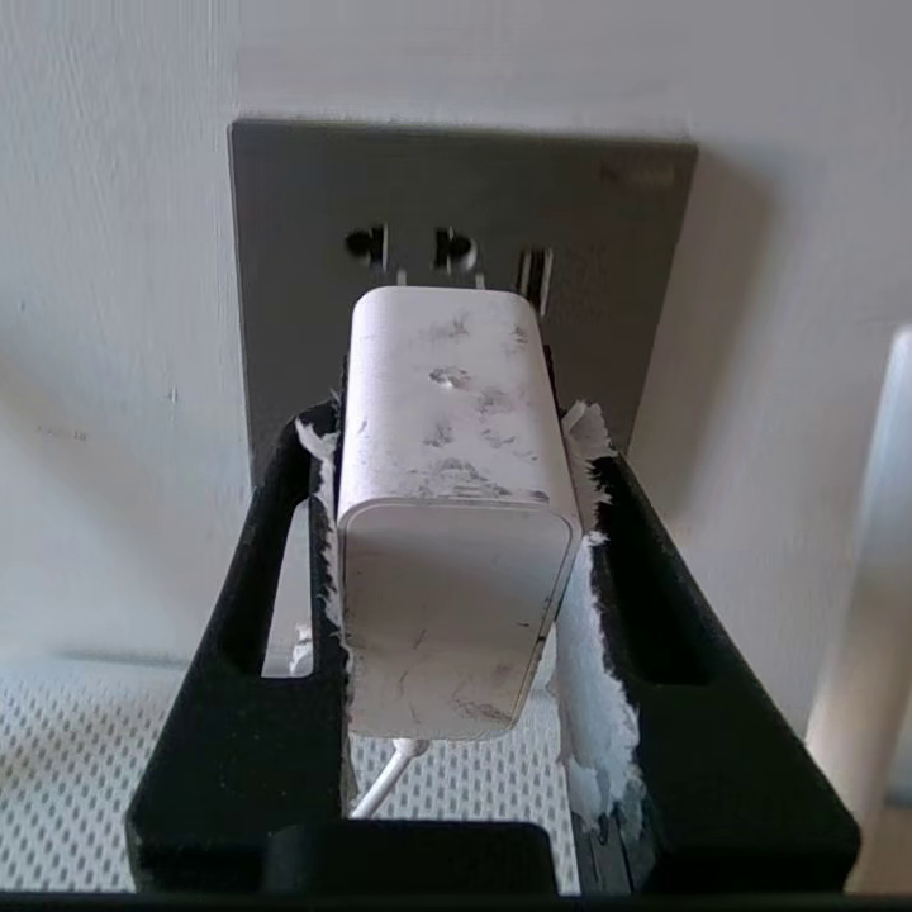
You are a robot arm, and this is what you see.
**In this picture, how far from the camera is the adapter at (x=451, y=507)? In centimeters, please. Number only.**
9.6

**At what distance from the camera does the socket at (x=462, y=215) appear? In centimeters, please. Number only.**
17.2

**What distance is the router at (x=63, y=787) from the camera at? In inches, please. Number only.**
8.7

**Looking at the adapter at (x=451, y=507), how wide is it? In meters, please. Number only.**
0.029

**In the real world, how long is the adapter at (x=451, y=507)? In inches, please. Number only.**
2.7

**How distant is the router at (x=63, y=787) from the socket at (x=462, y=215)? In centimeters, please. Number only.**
17.9

